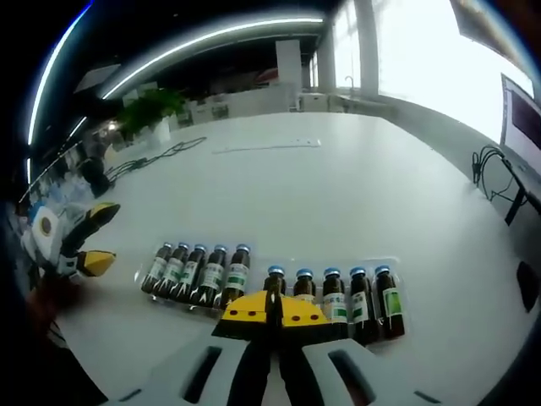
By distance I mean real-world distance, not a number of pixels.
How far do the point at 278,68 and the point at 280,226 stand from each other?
4.750 meters

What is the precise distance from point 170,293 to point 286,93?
1.332m

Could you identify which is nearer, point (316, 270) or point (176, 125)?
point (316, 270)

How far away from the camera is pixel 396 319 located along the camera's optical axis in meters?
0.098

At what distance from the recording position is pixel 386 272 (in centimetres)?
13.6

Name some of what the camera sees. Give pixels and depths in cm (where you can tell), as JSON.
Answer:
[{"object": "white counter", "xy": [338, 186], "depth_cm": 28.3}, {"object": "clear tray", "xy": [397, 264]}]

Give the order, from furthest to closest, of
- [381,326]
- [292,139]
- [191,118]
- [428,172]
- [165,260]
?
1. [191,118]
2. [292,139]
3. [428,172]
4. [165,260]
5. [381,326]

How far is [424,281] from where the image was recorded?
5.23 inches

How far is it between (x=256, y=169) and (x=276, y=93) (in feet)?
3.450

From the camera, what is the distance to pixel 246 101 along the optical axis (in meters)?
1.110

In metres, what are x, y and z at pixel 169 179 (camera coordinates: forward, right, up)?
(0.366, -0.264, 0.068)

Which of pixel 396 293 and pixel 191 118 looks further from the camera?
pixel 191 118

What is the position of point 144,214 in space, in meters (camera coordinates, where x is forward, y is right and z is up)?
(0.265, -0.252, -0.012)

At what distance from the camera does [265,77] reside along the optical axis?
3.550 metres

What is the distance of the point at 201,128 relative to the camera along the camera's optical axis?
0.837 m

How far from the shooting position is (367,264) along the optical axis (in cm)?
16.5

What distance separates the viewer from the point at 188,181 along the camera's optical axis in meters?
0.344

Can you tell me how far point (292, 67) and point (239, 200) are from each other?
475.2cm
